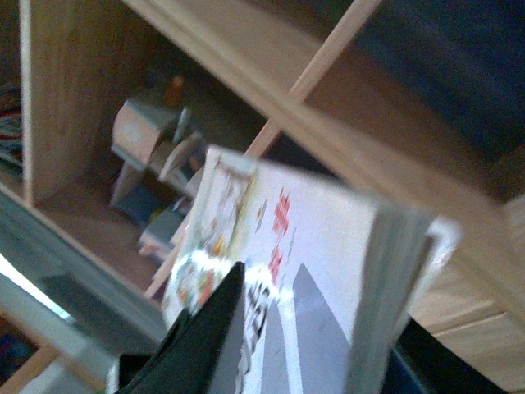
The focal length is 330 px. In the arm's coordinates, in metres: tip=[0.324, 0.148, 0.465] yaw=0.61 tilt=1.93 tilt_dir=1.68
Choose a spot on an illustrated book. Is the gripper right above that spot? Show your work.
Illustrated book: at (271, 237)
Where the gripper would land: (296, 281)
Offset right in the image ≈ 0.005 m (measured in the arm's xy plane; from this camera angle, the point appears left of the landing spot)
Offset up in the image ≈ 0.022 m
Image right, in the arm's axes = (cos(yaw), sin(yaw)) = (cos(0.61), sin(0.61)) = (0.820, 0.573)
Image up, in the arm's axes = (-sin(yaw), cos(yaw)) = (-0.573, 0.820)
Move = offset right × image right + offset up × image up = 0.005 × (0.820, 0.573) + 0.022 × (-0.573, 0.820) = (-0.009, 0.021) m
Goal = tip + move = (0.324, 0.148) + (-0.009, 0.021) = (0.315, 0.169) m
Distance to move = √((-0.009)² + 0.021²) = 0.023 m
Lined up (within 0.02 m)? 0.023 ≥ 0.02, so no
